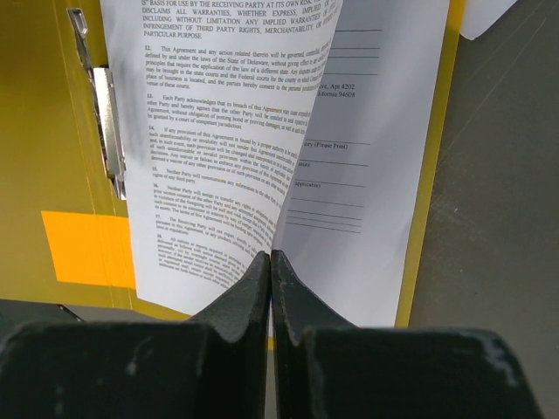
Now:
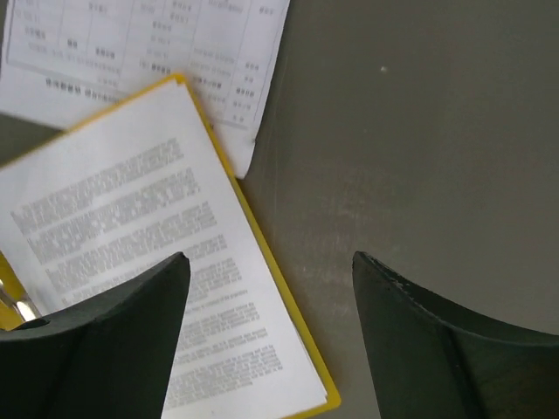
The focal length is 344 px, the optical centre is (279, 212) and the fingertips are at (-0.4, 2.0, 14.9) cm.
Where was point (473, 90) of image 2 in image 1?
out of view
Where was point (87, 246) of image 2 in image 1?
[209, 41]
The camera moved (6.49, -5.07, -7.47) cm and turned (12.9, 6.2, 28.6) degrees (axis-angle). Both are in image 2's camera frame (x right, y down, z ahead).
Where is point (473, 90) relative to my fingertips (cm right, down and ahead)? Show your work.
In image 1: out of view, so can't triangulate
Depth by eye ≈ 27.3 cm
Right of the camera ≈ 15.7 cm
Down from the camera ≈ -9.8 cm
From the fingertips = (right, down, depth) - fingertips = (15.7, -9.8, 27.3) - (-0.4, 2.0, 14.9) = (16.1, -11.8, 12.4) cm
Between the fingers? no
